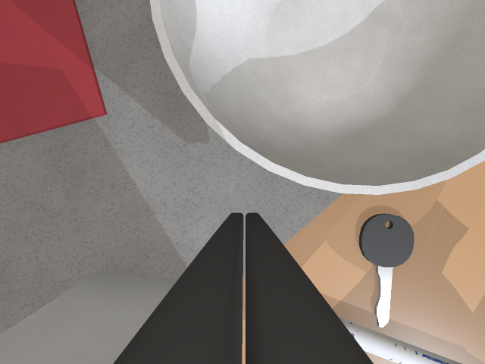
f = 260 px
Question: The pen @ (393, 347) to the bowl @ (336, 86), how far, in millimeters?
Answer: approx 128 millimeters

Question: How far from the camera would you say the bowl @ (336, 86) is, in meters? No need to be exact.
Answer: Estimated at 0.13 meters.

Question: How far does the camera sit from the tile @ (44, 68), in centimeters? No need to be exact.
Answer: 13 centimeters from the camera.

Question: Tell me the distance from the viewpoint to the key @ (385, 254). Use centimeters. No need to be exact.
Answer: It's 13 centimeters away.

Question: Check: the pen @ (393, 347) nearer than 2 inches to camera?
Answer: Nope

